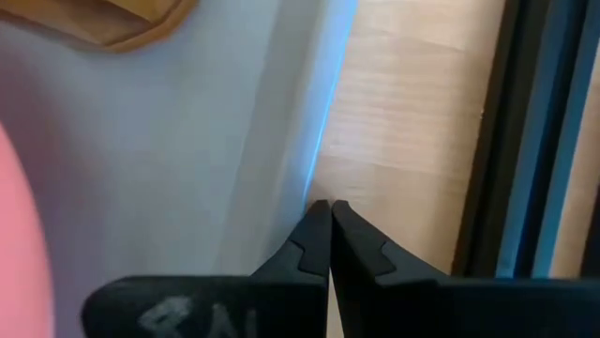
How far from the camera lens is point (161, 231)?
0.103 m

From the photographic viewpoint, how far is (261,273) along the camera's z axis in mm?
61

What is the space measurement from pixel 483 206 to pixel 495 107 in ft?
0.113

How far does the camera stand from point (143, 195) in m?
0.102

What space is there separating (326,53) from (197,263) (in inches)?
3.29

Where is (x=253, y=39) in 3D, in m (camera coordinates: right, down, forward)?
(-0.015, -0.043, 0.101)

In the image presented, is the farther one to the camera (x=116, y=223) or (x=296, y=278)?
(x=116, y=223)

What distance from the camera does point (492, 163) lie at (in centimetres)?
10.6

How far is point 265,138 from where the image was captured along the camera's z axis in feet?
0.343

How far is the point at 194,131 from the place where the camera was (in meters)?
0.102

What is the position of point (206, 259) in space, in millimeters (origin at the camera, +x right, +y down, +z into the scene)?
(-32, 31, 105)

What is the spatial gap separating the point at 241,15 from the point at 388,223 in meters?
0.086

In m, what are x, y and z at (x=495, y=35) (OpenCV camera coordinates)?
(0.070, -0.048, 0.108)

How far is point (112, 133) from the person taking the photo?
0.325 feet

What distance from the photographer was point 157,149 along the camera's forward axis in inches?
3.98

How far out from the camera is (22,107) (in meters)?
0.096

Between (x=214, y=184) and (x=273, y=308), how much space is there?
7.4cm

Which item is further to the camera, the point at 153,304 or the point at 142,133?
the point at 142,133

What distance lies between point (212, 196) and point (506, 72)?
11.0 cm

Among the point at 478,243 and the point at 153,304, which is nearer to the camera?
the point at 153,304

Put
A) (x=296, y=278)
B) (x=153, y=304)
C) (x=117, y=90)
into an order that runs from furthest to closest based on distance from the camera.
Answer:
1. (x=117, y=90)
2. (x=296, y=278)
3. (x=153, y=304)

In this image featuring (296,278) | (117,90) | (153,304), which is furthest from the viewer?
(117,90)
